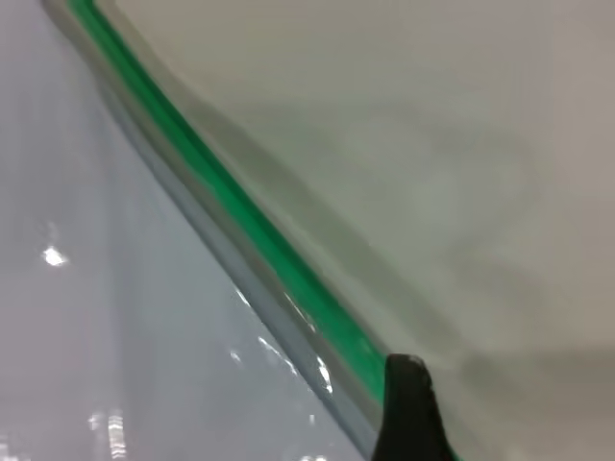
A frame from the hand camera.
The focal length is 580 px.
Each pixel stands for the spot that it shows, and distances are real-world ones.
Question: The spot at column 439, row 367 from the spot at column 518, row 424, distance? Tell me briefly.
Answer: My estimate is 2.8 centimetres.

Question: What is the distance between the camera and the spot at column 188, row 59? Tell me briefly.
Answer: About 23.8 centimetres.

Question: distance from camera to the spot at column 268, row 340? Tell me briefly.
Answer: Somewhere near 20.5 centimetres.

Question: Is the spot at column 139, row 42 or the spot at column 518, row 424 the nearer one? Tell me briefly.
Answer: The spot at column 518, row 424.

Question: Looking at this photo, what's the depth of the spot at column 34, row 355? Tell me briefly.
Answer: It's about 22.4 centimetres away.

Question: Quick one: depth of the spot at column 227, row 281? Tell me briefly.
Answer: It's roughly 21.4 centimetres from the lens.

Question: camera to the spot at column 439, row 367 distance pls
Tell me briefly.
Answer: It's about 19.1 centimetres away.

Question: dist the spot at column 34, row 355 to the spot at column 139, row 42? Tell me briefly.
Answer: Roughly 13.2 centimetres in a straight line.

